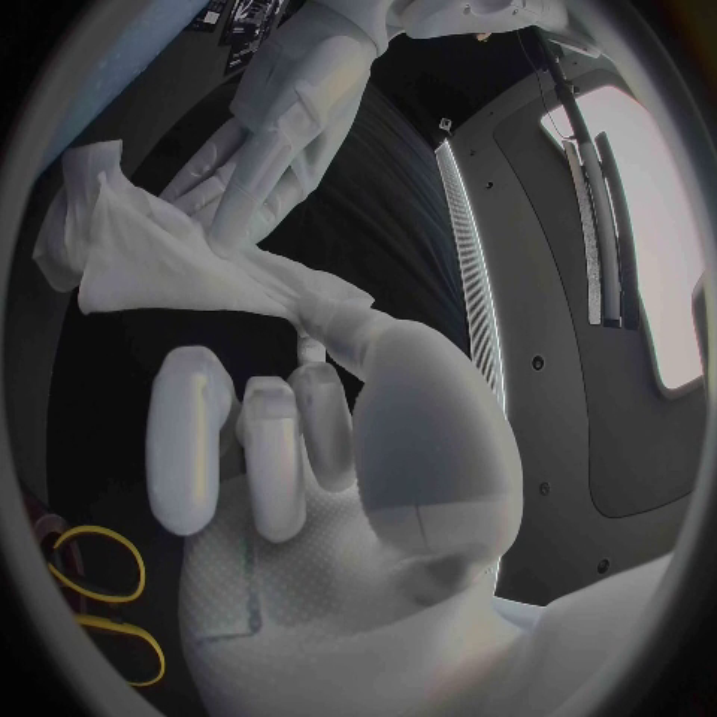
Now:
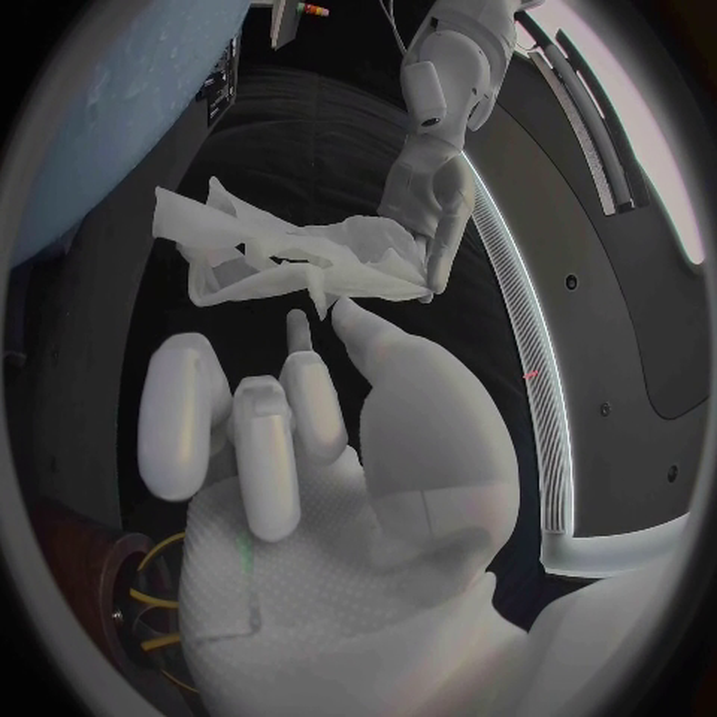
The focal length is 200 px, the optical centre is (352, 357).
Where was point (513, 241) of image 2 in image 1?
[494, 305]
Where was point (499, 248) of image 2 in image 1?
[479, 307]
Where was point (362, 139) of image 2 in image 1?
[379, 152]
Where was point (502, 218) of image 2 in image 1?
[490, 281]
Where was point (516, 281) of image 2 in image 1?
[487, 344]
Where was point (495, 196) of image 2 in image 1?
[488, 258]
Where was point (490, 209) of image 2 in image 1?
[481, 268]
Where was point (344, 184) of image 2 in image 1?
[347, 188]
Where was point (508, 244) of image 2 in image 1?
[489, 307]
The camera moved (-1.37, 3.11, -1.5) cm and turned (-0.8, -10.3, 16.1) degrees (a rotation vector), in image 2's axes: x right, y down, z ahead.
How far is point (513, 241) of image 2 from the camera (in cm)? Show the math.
In image 1: (494, 305)
Lens distortion: too large to triangulate
Estimated depth: about 103.7 cm
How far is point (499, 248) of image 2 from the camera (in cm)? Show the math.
In image 1: (479, 307)
Lens distortion: too large to triangulate
Estimated depth: about 114.3 cm
